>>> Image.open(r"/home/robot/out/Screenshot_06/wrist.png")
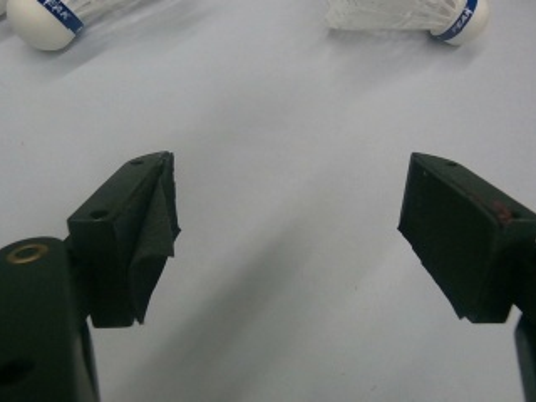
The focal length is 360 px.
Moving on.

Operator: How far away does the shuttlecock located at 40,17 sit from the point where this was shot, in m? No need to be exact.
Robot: 0.15 m.
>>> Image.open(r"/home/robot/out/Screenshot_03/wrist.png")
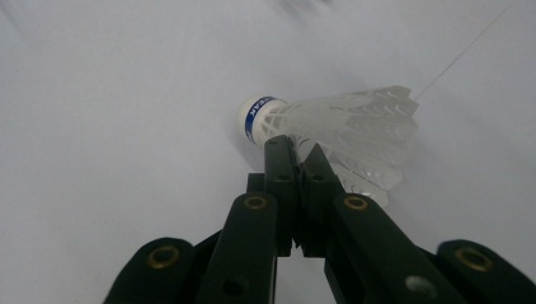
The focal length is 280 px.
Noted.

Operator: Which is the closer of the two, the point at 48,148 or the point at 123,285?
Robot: The point at 123,285.
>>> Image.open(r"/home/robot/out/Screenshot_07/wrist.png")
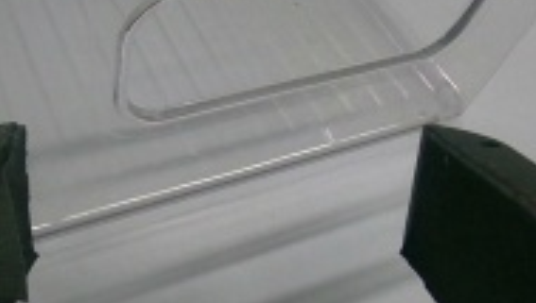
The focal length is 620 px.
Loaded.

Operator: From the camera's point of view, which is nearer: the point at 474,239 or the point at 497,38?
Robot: The point at 474,239.
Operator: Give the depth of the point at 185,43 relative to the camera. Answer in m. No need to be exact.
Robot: 0.19 m.
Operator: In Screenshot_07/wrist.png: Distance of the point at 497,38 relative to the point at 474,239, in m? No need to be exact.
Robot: 0.09 m.
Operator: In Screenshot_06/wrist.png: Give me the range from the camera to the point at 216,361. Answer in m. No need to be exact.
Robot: 0.14 m.
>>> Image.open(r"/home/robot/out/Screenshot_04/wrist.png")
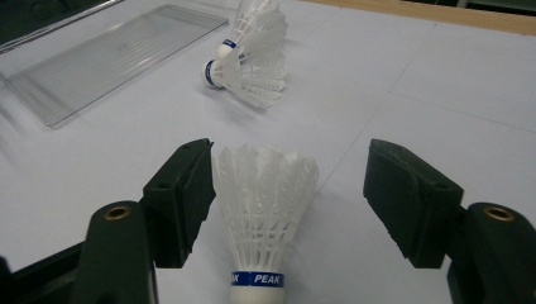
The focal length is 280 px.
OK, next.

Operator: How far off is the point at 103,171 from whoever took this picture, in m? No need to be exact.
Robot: 0.21 m.
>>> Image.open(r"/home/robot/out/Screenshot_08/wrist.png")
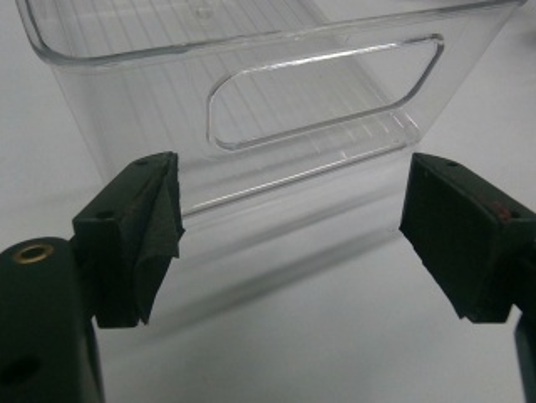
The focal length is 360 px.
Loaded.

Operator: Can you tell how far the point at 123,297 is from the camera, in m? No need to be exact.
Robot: 0.08 m.
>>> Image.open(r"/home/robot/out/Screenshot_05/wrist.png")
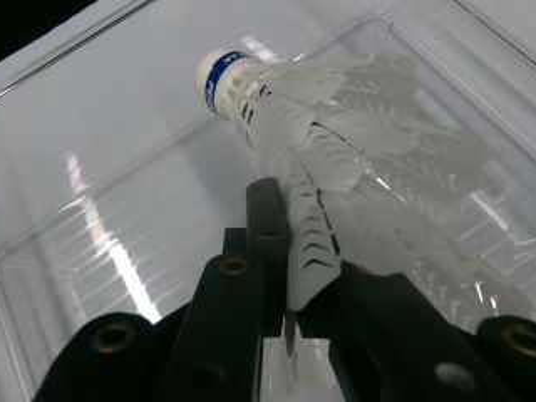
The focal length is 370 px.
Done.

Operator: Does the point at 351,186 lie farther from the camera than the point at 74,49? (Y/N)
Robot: N.
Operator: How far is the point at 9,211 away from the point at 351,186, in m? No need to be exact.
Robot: 0.20 m.
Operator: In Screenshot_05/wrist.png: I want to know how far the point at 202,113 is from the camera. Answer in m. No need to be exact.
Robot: 0.20 m.
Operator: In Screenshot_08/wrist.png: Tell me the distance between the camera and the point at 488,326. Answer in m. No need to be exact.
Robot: 0.14 m.
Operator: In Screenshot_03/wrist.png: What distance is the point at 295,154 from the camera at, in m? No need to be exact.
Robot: 0.10 m.
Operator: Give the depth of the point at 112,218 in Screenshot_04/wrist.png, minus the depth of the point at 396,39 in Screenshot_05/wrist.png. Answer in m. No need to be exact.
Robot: -0.13 m.
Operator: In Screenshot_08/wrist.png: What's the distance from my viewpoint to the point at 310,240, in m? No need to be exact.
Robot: 0.15 m.
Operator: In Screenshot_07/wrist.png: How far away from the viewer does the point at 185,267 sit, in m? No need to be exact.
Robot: 0.15 m.
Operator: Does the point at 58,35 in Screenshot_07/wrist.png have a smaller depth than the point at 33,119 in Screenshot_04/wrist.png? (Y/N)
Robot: Y.
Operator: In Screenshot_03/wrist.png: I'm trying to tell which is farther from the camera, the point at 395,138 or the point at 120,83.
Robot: The point at 120,83.
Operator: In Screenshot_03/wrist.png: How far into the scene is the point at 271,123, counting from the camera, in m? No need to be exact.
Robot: 0.13 m.
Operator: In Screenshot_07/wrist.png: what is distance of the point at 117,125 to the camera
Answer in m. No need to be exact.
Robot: 0.13 m.
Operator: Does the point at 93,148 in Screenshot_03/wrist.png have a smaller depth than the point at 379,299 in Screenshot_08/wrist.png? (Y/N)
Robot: N.
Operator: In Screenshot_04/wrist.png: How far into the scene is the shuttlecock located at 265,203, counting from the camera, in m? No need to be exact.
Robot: 0.13 m.
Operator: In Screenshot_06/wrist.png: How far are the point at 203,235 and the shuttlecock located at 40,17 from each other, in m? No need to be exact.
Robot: 0.11 m.
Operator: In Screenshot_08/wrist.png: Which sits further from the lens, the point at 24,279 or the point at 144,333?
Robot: The point at 144,333.
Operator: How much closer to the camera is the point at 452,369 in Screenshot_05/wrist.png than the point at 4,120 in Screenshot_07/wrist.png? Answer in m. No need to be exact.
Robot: 0.05 m.
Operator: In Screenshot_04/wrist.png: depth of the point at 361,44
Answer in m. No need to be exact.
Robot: 0.30 m.
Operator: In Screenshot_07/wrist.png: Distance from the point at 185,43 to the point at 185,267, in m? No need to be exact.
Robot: 0.07 m.
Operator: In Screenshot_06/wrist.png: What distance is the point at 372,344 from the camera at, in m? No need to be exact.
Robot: 0.15 m.
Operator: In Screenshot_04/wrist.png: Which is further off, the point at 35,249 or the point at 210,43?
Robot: The point at 210,43.
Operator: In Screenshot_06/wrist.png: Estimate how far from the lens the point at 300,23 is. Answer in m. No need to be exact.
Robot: 0.19 m.
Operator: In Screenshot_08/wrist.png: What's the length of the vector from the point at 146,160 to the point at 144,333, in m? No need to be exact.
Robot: 0.06 m.
